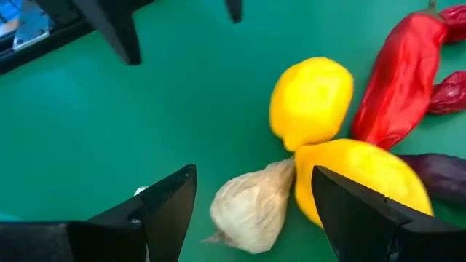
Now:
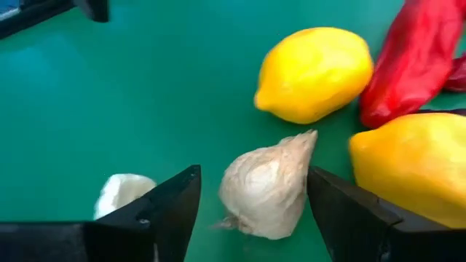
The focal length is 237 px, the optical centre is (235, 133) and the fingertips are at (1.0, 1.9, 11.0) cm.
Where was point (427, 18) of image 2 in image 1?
[408, 53]
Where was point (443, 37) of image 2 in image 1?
[422, 72]
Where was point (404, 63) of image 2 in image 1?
[388, 96]
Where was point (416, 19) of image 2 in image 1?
[398, 53]
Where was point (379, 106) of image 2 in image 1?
[368, 137]
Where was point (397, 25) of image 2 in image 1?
[383, 58]
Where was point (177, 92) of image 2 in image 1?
[189, 112]
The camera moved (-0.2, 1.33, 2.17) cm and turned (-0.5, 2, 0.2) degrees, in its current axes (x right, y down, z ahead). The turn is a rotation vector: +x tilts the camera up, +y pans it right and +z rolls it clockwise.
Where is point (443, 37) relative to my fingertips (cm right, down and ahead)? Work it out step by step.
Same point in image 1: (422, 72)
Lens distortion: small
Corrected for the turn = (422, 72) rotated by (0.5, -2, -0.2) degrees = (409, 71)
Shift in x = 409 - 443 = -34 px
Pixels from centre = 409 - 235 = 174 px
Depth = (focal length * move right - pixels from centre * move ahead) / shift = (237 * (-0.2) - 174 * 2.17) / (-34) = (-47.4 - 377.58) / (-34) = -424.98 / (-34) = 12.5 cm
Right of the camera ≈ 11.2 cm
Down from the camera ≈ -5.1 cm
From the fingertips = (right, down, depth) - fingertips = (11.2, -5.1, 12.5) - (1.0, 1.9, 11.0) = (10.2, -7.0, 1.5) cm
Between the fingers? no
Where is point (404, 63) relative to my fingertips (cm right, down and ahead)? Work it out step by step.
Same point in image 1: (388, 96)
Lens distortion: small
Corrected for the turn = (388, 96) rotated by (0.5, -2, -0.2) degrees = (377, 94)
Shift in y = 94 - 63 = 31 px
Pixels from centre = 94 - 133 = -39 px
Depth = (focal length * move down - pixels from centre * move ahead) / shift = (237 * 1.33 - (-39) * 2.17) / 31 = (315.21 - (-84.63)) / 31 = 399.84 / 31 = 12.9 cm
Right of the camera ≈ 9.4 cm
Down from the camera ≈ -3.9 cm
From the fingertips = (right, down, depth) - fingertips = (9.4, -3.9, 12.9) - (1.0, 1.9, 11.0) = (8.4, -5.8, 1.9) cm
Between the fingers? no
